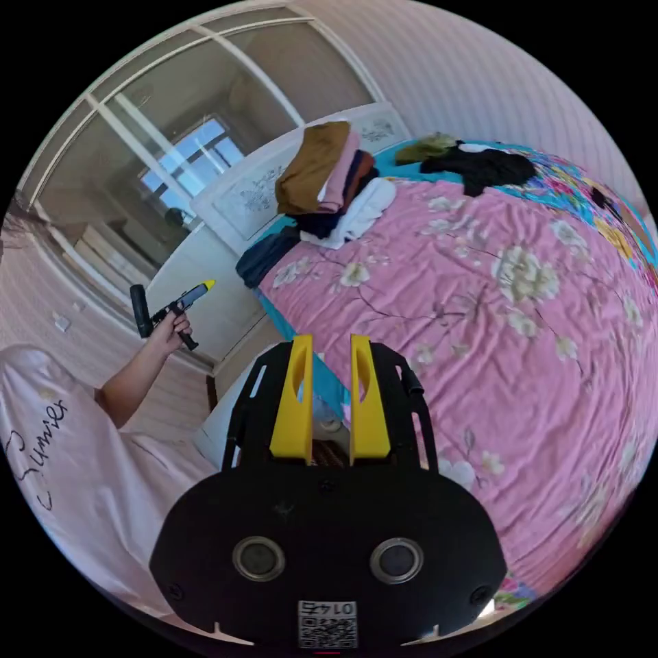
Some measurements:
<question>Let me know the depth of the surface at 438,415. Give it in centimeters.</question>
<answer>about 25.8 centimeters</answer>
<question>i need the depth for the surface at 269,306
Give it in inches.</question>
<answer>about 29.0 inches</answer>
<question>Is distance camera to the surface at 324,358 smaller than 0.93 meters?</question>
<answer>yes</answer>
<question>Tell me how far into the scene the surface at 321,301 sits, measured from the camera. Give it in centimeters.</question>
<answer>about 52.7 centimeters</answer>
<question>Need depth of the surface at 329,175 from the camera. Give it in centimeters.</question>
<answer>about 44.3 centimeters</answer>
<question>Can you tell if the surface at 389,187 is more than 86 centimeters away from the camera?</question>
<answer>no</answer>
